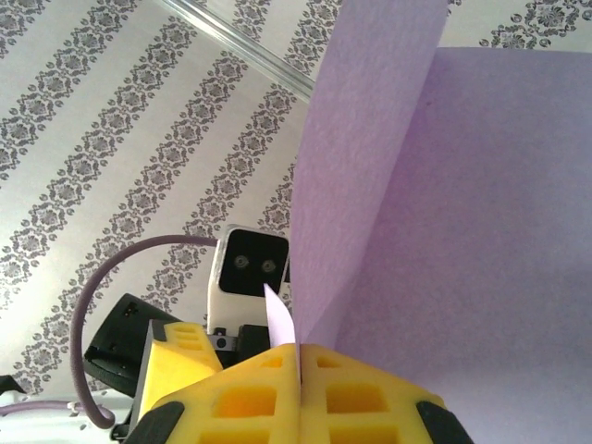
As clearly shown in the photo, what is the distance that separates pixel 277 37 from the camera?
0.777 m

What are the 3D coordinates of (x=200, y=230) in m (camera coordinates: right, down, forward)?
(-0.208, 0.010, 0.789)

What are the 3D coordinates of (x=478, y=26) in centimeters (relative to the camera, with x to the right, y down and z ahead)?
(27.1, -29.7, 53.5)

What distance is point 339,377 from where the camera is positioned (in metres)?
0.072

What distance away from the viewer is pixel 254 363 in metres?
0.079

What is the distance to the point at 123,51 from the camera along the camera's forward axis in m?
0.792

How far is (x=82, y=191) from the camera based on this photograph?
740 mm

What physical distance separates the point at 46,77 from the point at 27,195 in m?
0.255

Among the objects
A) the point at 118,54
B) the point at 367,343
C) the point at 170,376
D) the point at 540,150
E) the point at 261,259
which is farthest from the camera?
the point at 118,54

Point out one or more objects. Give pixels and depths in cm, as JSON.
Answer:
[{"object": "paper", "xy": [444, 231], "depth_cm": 18.3}]

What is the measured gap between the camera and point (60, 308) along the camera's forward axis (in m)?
0.706

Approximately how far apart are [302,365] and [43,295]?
2.640ft

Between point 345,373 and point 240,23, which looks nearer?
point 345,373

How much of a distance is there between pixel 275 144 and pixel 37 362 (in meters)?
0.654

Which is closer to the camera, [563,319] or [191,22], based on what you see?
[563,319]

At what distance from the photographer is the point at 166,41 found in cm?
81.4

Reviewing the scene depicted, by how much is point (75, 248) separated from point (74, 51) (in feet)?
1.391

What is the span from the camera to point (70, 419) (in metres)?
0.324
